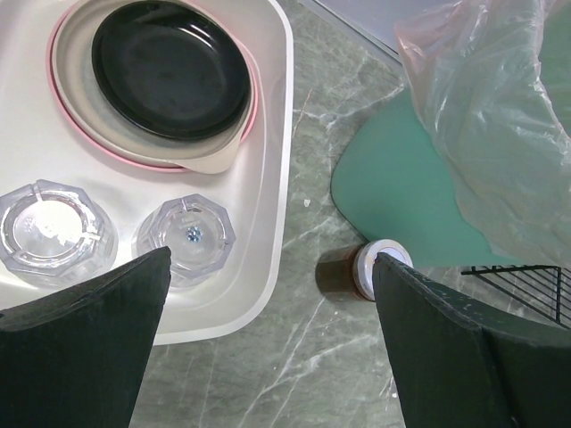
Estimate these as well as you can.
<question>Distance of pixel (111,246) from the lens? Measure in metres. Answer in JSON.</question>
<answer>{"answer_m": 0.292}</answer>
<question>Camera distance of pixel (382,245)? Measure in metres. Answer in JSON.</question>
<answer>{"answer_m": 0.339}</answer>
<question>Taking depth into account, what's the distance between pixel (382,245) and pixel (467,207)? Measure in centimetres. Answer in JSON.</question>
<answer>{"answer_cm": 8.4}</answer>
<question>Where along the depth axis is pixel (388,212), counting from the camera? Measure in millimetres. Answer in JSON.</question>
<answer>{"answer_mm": 372}</answer>
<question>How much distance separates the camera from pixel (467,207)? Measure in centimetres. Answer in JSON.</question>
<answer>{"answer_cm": 28.9}</answer>
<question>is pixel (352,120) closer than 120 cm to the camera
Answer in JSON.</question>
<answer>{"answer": true}</answer>
